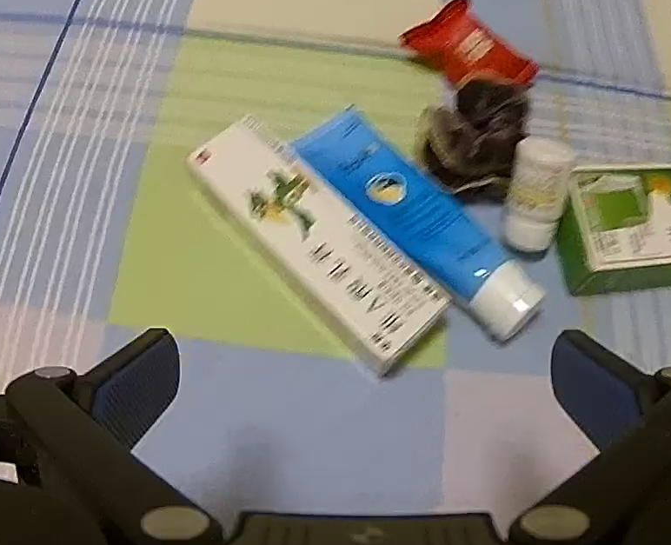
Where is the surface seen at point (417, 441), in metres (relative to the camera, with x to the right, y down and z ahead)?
(0.034, 0.071, 0.265)

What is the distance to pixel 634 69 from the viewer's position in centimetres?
35.8

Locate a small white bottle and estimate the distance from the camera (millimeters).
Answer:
(538, 196), 276 millimeters

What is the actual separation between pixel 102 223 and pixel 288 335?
0.10 m

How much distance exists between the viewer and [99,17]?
33.8 cm

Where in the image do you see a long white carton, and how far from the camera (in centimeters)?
[317,247], 26.7 centimeters

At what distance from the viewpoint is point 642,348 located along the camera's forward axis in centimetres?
28.8

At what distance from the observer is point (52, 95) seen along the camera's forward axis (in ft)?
1.04

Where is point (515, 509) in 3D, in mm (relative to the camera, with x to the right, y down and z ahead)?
(74, 103, 256)

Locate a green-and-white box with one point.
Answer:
[665, 226]

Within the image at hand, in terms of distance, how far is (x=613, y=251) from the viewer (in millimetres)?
273

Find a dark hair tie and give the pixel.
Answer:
(475, 139)

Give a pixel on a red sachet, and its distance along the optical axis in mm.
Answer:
[470, 47], 325 mm

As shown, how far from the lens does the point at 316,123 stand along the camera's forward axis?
12.76 inches

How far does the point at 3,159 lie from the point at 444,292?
0.751 feet

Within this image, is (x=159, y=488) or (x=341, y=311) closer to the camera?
(x=159, y=488)

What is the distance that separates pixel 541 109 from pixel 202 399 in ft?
0.77

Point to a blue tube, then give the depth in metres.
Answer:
(418,216), 0.294 metres

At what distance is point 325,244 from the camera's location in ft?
0.88

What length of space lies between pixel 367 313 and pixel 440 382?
0.161ft

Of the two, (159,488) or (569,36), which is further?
(569,36)

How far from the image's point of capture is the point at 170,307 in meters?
0.28

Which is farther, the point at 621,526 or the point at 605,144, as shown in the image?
the point at 605,144
